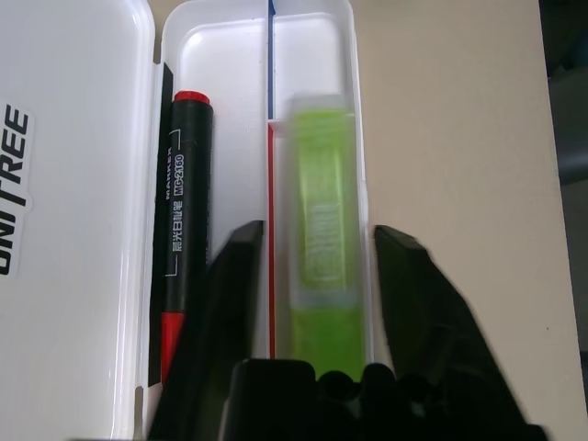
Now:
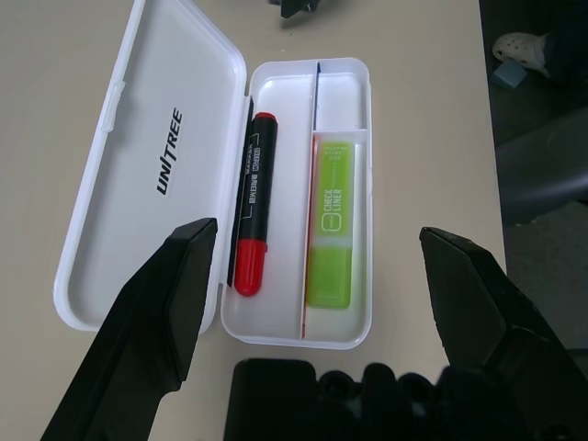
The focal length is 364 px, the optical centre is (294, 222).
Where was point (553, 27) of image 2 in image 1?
out of view
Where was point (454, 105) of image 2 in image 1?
[490, 61]
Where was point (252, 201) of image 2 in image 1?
[176, 248]
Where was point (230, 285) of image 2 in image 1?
[157, 384]
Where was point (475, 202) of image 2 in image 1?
[530, 226]
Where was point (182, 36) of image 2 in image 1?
out of view
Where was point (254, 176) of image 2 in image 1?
[178, 205]
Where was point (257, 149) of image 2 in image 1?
[179, 157]
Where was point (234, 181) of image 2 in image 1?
[147, 218]
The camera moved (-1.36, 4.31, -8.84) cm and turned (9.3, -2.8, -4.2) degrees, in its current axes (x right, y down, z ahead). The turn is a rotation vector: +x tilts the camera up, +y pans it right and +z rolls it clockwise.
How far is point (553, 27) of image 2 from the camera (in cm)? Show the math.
Same point in image 1: out of view, so can't triangulate
Estimated depth ≈ 103.0 cm
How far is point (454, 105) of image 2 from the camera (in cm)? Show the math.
Same point in image 1: (490, 61)
Lens distortion: small
Without the rotation = (490, 61) rotated by (-9.3, 2.8, 4.2) degrees = (511, 139)
Disparity in x = 511 − 454 = 57 px
Pixels from centre = 511 − 294 = 217 px
Depth = (focal length × move right − pixels from centre × move ahead) / disparity = (364 × (-1.36) − 217 × (-8.84)) / 57 = (-495.04 − (-1918.28)) / 57 = 1423.24 / 57 = 25.0 cm
